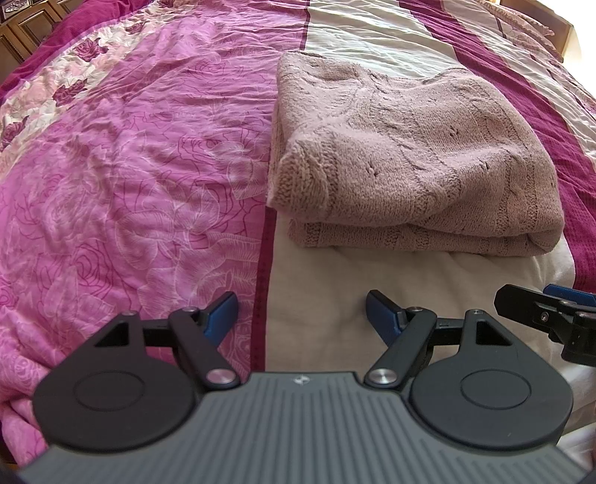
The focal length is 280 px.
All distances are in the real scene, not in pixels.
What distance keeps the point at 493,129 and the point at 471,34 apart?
0.65m

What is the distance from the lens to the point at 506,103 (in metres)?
0.17

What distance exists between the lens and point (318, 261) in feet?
0.56

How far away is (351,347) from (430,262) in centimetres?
7.7

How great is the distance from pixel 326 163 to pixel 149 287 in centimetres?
13.4

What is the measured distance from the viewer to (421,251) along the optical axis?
17.4cm

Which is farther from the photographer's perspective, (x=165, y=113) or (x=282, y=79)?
(x=165, y=113)

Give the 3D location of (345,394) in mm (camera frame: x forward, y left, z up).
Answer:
(53, -10, -37)

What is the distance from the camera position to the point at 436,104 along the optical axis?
18.9 cm

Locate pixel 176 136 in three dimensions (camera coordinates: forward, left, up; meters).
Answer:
(0.243, 0.124, 0.092)

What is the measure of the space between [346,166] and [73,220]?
0.23m

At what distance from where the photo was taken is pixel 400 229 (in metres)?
0.16

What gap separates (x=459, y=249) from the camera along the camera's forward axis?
165 mm

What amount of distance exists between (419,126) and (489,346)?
160 mm

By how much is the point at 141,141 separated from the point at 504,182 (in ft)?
1.02

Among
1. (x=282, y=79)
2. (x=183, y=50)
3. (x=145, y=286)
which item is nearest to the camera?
(x=145, y=286)

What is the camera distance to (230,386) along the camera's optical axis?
57 mm

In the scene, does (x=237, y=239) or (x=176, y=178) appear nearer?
(x=237, y=239)

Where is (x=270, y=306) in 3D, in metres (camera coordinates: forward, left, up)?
(0.156, 0.018, -0.045)

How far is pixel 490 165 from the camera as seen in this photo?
0.14 m

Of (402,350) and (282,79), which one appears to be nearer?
(402,350)

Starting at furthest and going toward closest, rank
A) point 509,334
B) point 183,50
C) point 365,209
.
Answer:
point 183,50 → point 365,209 → point 509,334

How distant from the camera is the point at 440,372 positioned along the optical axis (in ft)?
0.18
